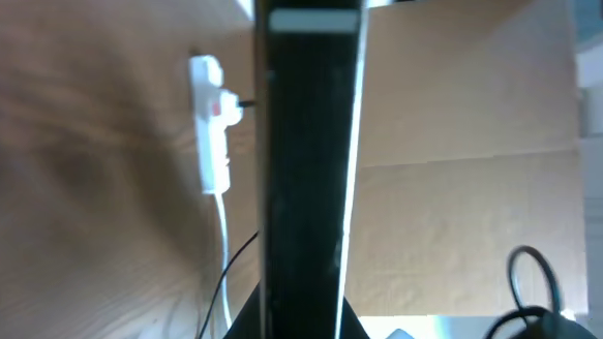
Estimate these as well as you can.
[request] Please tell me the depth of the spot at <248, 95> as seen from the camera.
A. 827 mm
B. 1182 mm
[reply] A. 827 mm
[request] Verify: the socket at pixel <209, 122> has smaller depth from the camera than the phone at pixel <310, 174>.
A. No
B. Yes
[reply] A. No
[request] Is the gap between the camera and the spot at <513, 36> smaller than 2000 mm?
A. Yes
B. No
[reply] A. Yes
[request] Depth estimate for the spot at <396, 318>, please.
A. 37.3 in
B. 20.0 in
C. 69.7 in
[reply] A. 37.3 in
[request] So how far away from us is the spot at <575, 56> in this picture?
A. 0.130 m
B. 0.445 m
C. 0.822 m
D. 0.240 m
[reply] C. 0.822 m
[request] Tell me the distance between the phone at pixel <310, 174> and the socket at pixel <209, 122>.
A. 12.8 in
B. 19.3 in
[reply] B. 19.3 in
